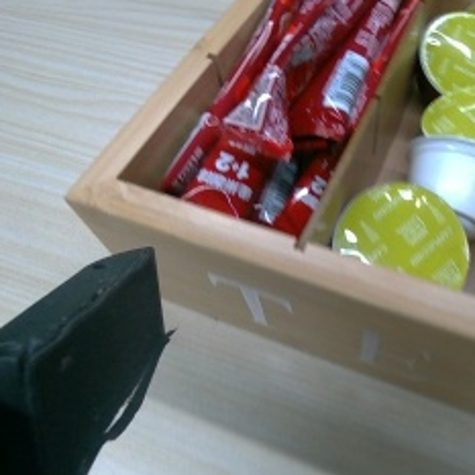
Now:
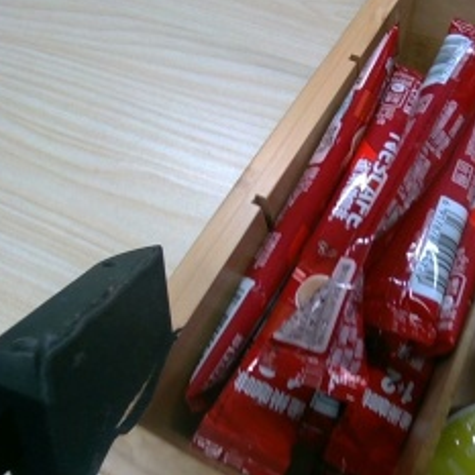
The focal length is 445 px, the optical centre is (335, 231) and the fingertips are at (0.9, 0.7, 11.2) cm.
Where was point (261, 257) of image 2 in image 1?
[215, 100]
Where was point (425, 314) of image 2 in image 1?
[336, 120]
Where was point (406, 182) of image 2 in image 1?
[315, 27]
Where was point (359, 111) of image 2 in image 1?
out of view
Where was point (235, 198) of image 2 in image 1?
[192, 57]
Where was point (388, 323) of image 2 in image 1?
[310, 129]
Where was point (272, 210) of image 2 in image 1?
[222, 69]
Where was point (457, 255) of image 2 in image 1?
[361, 87]
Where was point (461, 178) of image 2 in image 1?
[363, 41]
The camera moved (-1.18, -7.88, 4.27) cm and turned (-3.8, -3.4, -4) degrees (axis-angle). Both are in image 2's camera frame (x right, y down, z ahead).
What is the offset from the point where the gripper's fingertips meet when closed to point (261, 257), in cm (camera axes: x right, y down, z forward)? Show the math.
Same point in image 1: (215, 100)
Lens distortion: small
Without the rotation = (215, 100) rotated by (3.8, 3.4, 4) degrees = (251, 62)
Parallax in y = 62 - 257 = -195 px
Pixels from centre = 62 - 231 = -169 px
Depth = (focal length · move down - pixels from centre · move ahead) / parallax = (445 · (-7.88) - (-169) · 4.27) / (-195) = (-3506.6 - (-721.63)) / (-195) = -2784.97 / (-195) = 14.3 cm
Right of the camera = (x - centre x) · depth / focal length = (261 - 335) · 14.3 / 445 = -2.4 cm
Down from the camera = (y - centre y) · depth / focal length = (257 - 231) · 14.3 / 445 = 0.8 cm
From the fingertips = (right, down, depth) - fingertips = (-2.4, 0.8, 14.3) - (0.9, 0.7, 11.2) = (-3.3, 0.1, 3.1) cm
Between the fingers? no
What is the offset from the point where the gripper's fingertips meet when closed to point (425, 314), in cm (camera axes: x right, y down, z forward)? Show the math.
Same point in image 1: (336, 120)
Lens distortion: small
Without the rotation = (336, 120) rotated by (3.8, 3.4, 4) degrees = (372, 89)
Parallax in y = 89 - 314 = -225 px
Pixels from centre = 89 - 231 = -142 px
Depth = (focal length · move down - pixels from centre · move ahead) / parallax = (445 · (-7.88) - (-142) · 4.27) / (-225) = (-3506.6 - (-606.34)) / (-225) = -2900.26 / (-225) = 12.9 cm
Right of the camera = (x - centre x) · depth / focal length = (425 - 335) · 12.9 / 445 = 2.6 cm
Down from the camera = (y - centre y) · depth / focal length = (314 - 231) · 12.9 / 445 = 2.4 cm
From the fingertips = (right, down, depth) - fingertips = (2.6, 2.4, 12.9) - (0.9, 0.7, 11.2) = (1.7, 1.7, 1.7) cm
Between the fingers? no
